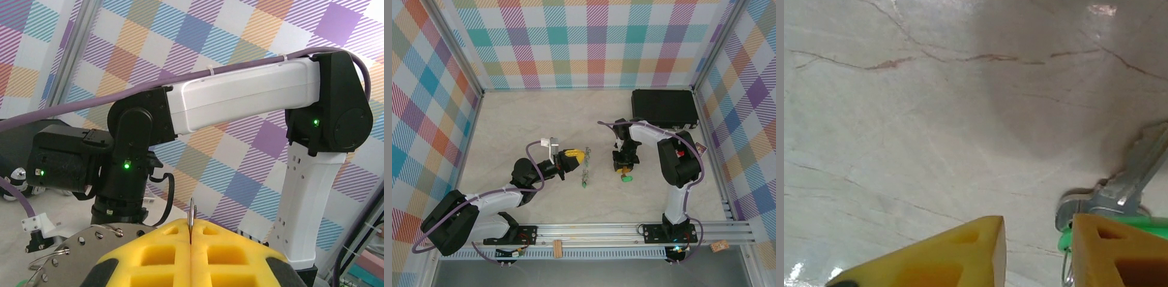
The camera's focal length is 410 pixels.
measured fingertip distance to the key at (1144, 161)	3.0 centimetres
